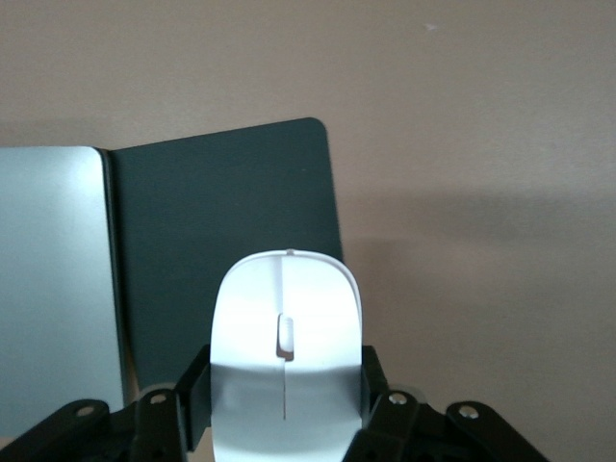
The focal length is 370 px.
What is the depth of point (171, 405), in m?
0.110
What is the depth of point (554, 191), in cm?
23.5
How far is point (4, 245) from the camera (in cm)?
25.4
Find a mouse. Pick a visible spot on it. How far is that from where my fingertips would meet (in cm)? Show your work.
Where the fingertips would meet: at (287, 376), depth ≈ 16.4 cm
Mouse: at (285, 346), depth ≈ 13.2 cm
Ahead = object depth − fingertip depth = 13.2 − 16.4 = -3.2 cm
Right of the fingertips ≈ 0.1 cm
Down from the fingertips ≈ -2.3 cm
Straight-line distance = √(ahead² + right² + down²) = √((-3.2)² + 0.1² + (-2.3)²) = 3.9 cm
